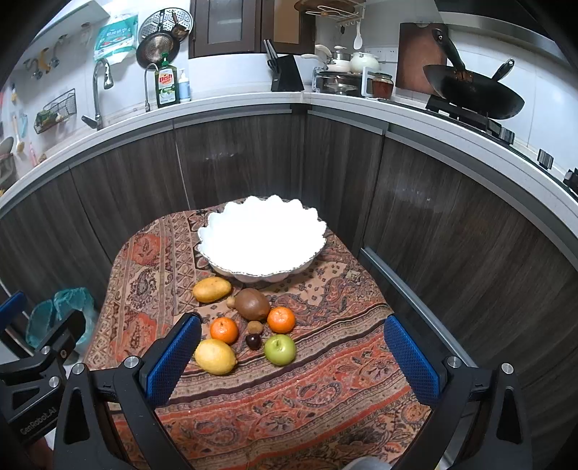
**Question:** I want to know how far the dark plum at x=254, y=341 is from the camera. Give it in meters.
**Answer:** 0.331

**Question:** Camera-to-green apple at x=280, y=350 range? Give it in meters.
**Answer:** 0.302

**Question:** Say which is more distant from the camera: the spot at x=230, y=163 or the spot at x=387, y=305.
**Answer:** spot at x=230, y=163

